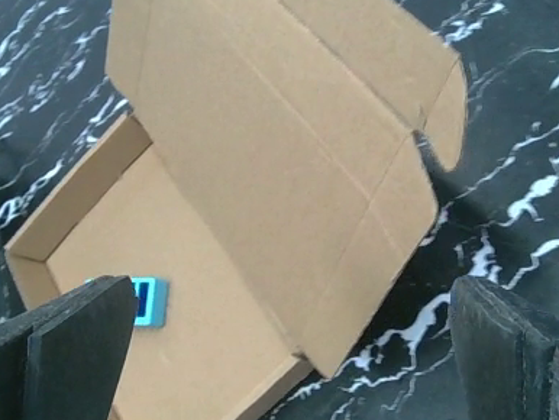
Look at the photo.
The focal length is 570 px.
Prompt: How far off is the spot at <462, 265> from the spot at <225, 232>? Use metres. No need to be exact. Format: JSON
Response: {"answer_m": 0.13}

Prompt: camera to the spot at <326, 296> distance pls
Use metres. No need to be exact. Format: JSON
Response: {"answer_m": 0.25}

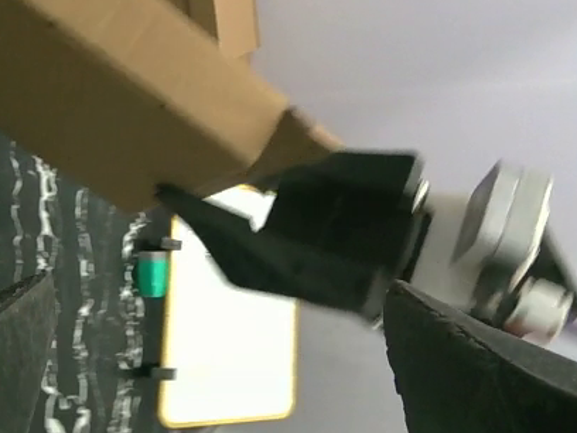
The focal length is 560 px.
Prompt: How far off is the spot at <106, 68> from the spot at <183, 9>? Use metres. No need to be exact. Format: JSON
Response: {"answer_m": 0.46}

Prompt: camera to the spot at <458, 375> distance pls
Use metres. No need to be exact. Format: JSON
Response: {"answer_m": 0.10}

